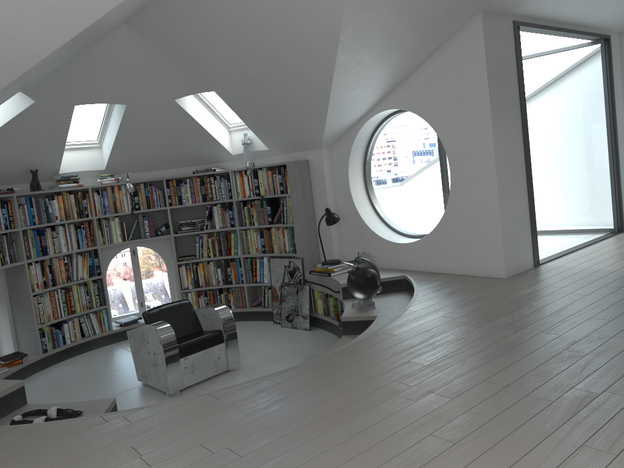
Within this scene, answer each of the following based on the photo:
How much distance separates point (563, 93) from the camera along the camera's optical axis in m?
26.3

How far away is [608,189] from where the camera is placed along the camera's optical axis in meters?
25.8

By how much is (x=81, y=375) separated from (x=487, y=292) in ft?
14.2

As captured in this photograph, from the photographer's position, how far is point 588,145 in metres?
26.1

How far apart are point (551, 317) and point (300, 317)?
3409mm

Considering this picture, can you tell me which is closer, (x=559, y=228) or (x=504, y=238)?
(x=504, y=238)

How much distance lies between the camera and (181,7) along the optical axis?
4.70m

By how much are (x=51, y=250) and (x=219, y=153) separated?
94.9 inches

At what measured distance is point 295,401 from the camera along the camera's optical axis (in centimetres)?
288

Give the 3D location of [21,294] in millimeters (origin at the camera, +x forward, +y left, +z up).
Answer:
(6213, 3340, -884)

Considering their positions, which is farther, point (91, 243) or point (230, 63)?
point (91, 243)

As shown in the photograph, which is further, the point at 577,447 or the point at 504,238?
the point at 504,238

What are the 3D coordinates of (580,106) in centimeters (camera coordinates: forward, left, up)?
(2609, -1297, 535)

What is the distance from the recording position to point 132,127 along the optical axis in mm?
6608

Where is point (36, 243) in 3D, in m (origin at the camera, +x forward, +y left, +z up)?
(6.36, 3.24, -0.30)

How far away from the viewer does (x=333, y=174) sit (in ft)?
21.9

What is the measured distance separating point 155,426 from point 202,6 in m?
3.40

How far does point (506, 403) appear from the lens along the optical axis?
102 inches

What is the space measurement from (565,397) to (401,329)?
1449 mm

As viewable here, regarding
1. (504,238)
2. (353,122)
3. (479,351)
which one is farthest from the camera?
(353,122)

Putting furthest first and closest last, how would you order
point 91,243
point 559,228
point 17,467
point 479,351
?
point 559,228, point 91,243, point 479,351, point 17,467

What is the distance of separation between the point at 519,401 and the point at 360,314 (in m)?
2.55

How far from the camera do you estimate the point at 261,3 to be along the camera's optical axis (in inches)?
169
